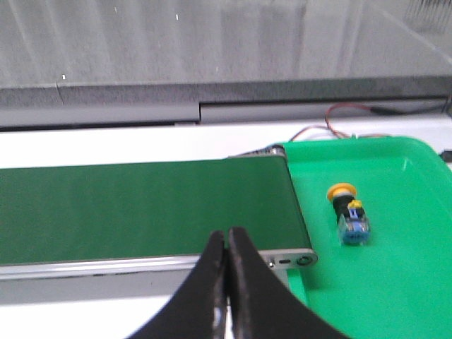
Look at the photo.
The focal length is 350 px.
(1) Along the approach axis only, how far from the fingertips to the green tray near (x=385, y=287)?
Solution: ~8.6 inches.
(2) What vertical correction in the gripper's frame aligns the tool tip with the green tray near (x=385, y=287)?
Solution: Down 7.7 inches.
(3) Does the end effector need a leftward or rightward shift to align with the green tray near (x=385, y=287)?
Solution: Right.
